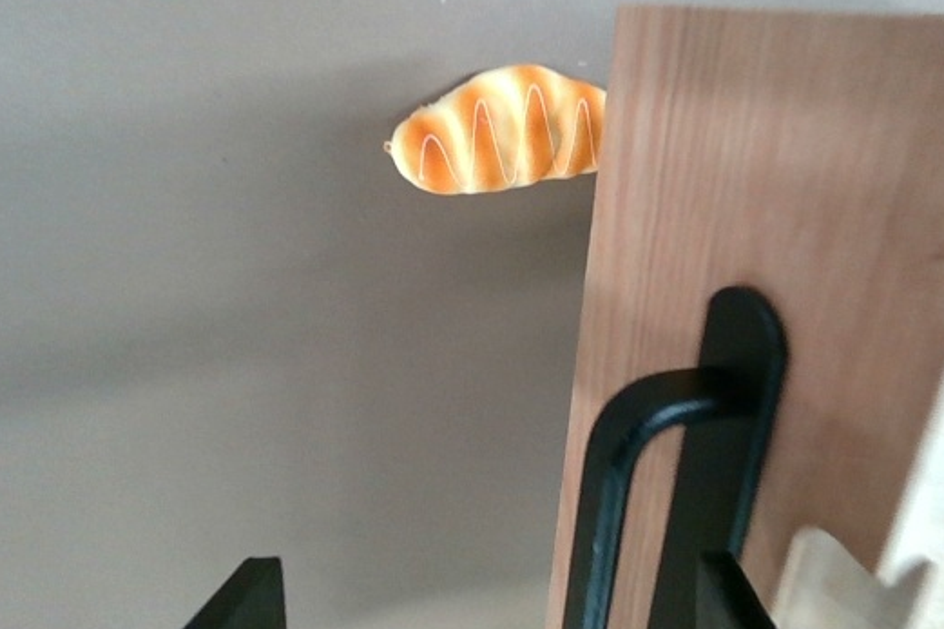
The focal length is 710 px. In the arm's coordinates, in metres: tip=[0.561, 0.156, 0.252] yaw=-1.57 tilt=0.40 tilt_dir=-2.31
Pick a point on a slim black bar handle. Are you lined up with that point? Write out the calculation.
Slim black bar handle: at (604, 526)
Going straight down, the gripper lands at: (374, 219)
Offset right in the image: about 0.025 m
Offset up in the image: about 0.003 m
Image right, in the arm's axes = (cos(yaw), sin(yaw)) = (cos(-1.57), sin(-1.57)) = (0.001, -1.000)
Image up, in the arm's axes = (-sin(yaw), cos(yaw)) = (1.000, 0.001)
Move = offset right * image right + offset up * image up = 0.025 * (0.001, -1.000) + 0.003 * (1.000, 0.001) = (0.003, -0.025) m
New position = tip + move = (0.561, 0.156) + (0.003, -0.025) = (0.564, 0.131) m
Length of the move = sqrt(0.003^2 + (-0.025)^2) = 0.025 m
Lined up (within 0.02 m)? 0.025 >= 0.02, so no
